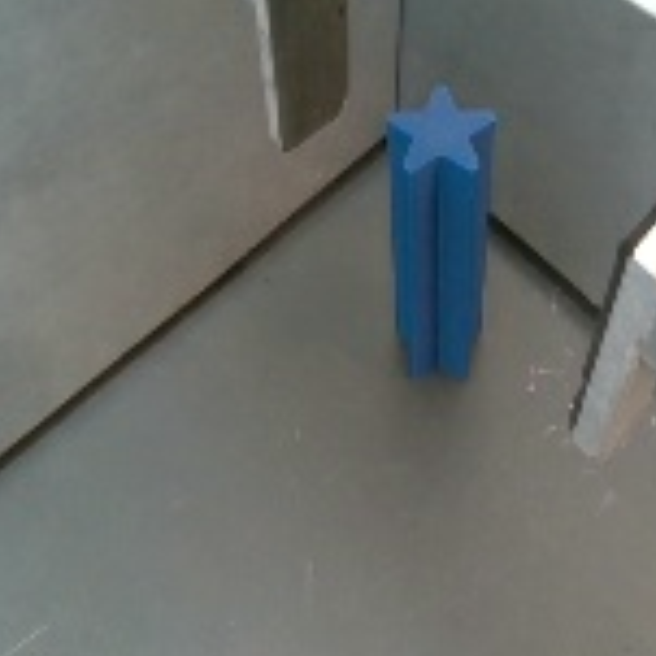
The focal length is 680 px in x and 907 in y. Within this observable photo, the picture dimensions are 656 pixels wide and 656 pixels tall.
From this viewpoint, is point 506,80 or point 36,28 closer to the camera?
point 36,28

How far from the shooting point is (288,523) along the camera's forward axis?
306 mm

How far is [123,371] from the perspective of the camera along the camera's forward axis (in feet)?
1.19

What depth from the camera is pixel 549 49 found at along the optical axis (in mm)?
361

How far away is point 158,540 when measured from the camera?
0.31 metres

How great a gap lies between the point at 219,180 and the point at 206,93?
3.5 cm

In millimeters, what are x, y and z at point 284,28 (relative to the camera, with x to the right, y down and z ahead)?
(-9, -48, 150)

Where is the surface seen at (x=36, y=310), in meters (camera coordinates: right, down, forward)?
(-0.139, -0.006, 0.341)

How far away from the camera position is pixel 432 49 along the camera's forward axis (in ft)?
1.34

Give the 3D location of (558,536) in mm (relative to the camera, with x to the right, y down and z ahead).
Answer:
(101, 68, 286)

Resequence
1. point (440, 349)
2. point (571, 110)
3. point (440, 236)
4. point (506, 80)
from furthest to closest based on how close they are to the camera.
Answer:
point (506, 80) > point (571, 110) > point (440, 349) > point (440, 236)

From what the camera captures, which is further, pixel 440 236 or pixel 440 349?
pixel 440 349

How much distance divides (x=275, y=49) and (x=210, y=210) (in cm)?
23.0

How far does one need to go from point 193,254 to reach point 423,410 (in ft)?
0.46

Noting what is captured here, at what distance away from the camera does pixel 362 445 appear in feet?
1.06

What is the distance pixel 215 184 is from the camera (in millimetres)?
377

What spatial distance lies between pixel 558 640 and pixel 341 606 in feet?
0.30

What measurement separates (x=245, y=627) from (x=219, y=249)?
0.16m

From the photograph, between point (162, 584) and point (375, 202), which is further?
point (375, 202)

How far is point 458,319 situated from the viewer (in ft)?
1.02

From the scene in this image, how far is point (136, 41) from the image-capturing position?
36.0cm

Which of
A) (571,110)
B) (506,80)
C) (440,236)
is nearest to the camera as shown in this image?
(440,236)

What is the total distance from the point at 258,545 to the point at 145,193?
5.93 inches
